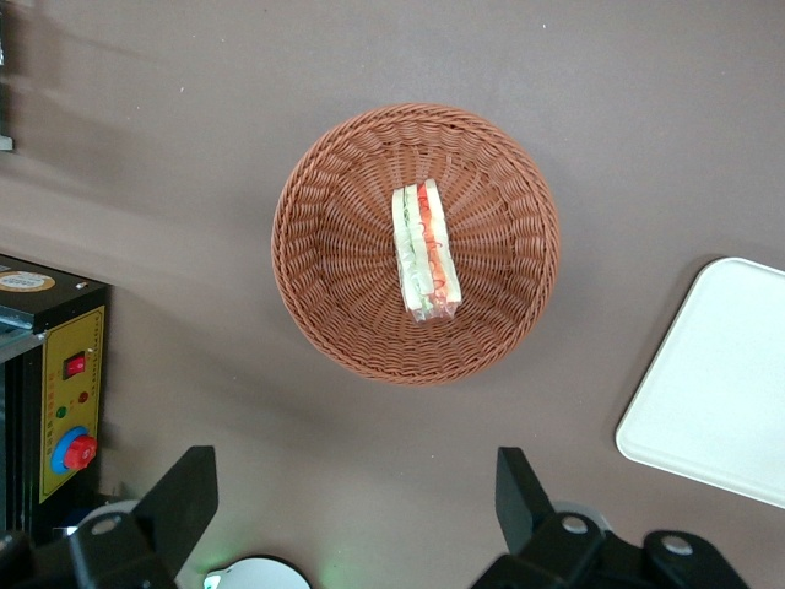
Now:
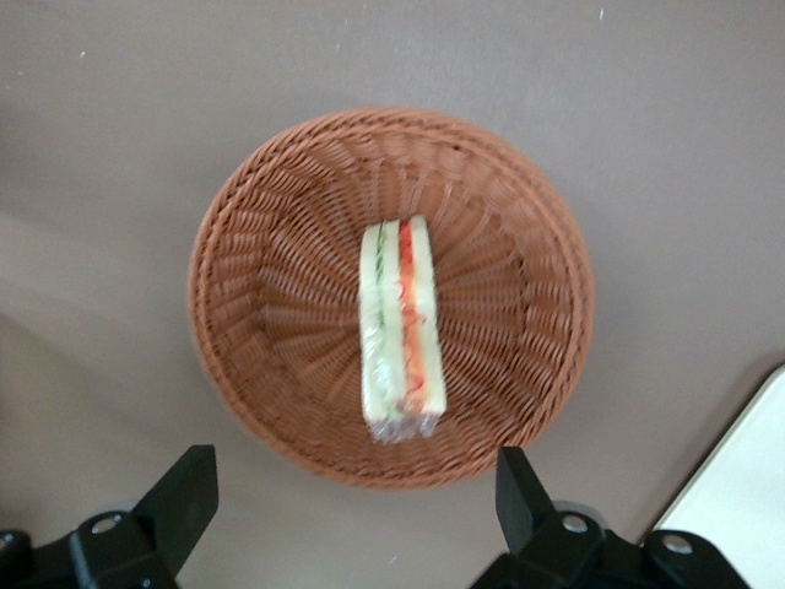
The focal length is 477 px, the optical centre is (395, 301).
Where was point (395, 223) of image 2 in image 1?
[414, 186]
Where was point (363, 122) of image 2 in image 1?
[387, 115]
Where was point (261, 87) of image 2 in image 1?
[310, 100]
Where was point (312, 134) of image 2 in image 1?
[353, 127]
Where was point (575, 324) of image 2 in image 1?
[548, 244]
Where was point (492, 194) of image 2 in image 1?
[480, 159]
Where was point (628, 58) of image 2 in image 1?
[566, 54]
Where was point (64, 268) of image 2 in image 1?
[169, 247]
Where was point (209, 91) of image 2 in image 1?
[272, 106]
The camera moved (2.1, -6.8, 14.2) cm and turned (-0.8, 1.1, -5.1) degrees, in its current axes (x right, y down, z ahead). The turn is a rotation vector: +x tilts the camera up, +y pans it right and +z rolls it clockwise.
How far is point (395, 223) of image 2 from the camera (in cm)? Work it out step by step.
In image 1: (414, 186)
Lens distortion: small
Without the rotation = (414, 186) rotated by (0.8, -1.1, 5.1) degrees = (415, 181)
Shift in y = 181 - 223 = -42 px
Pixels from centre = 181 - 301 = -120 px
Depth = (focal length * move down - pixels from centre * move ahead) / shift = (477 * (-6.8) - (-120) * 14.2) / (-42) = (-3243.6 - (-1704)) / (-42) = -1539.6 / (-42) = 36.7 cm
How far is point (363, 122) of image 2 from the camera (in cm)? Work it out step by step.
In image 1: (387, 115)
Lens distortion: small
Without the rotation = (387, 115) rotated by (0.8, -1.1, 5.1) degrees = (395, 107)
Shift in x = 395 - 363 = 32 px
Pixels from centre = 395 - 395 = 0 px
Depth = (focal length * move right - pixels from centre * move ahead) / shift = (477 * 2.1 - 0 * 14.2) / 32 = (1001.7 - 0) / 32 = 1001.7 / 32 = 31.3 cm
